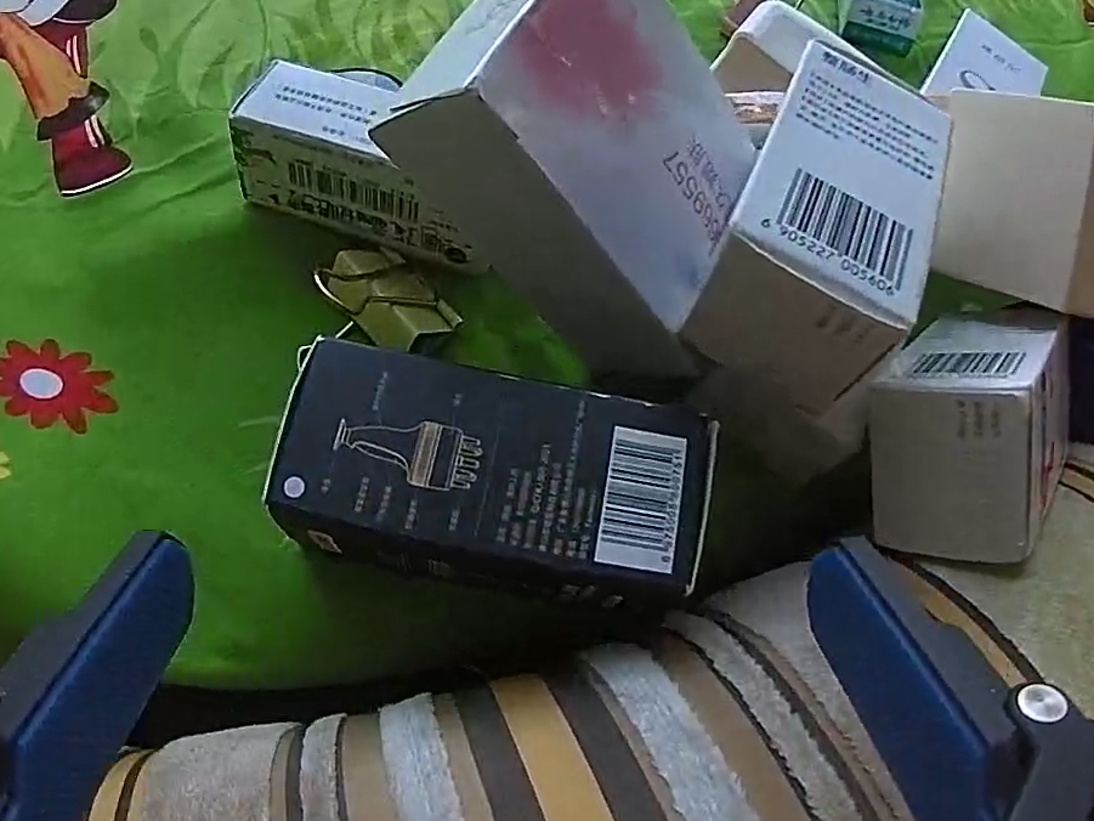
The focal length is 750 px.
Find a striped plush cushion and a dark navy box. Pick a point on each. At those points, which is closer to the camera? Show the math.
Striped plush cushion: pixel (631, 816), depth ~ 10.2 cm
Dark navy box: pixel (498, 464), depth ~ 14.1 cm
Compare the depths: 10.2 < 14.1
Closer to the camera: striped plush cushion
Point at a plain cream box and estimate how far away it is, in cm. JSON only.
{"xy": [1056, 209], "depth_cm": 14.0}
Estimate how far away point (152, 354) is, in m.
0.188
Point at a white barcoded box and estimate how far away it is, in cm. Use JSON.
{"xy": [826, 221], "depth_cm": 12.9}
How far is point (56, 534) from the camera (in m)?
0.151
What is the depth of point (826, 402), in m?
0.149
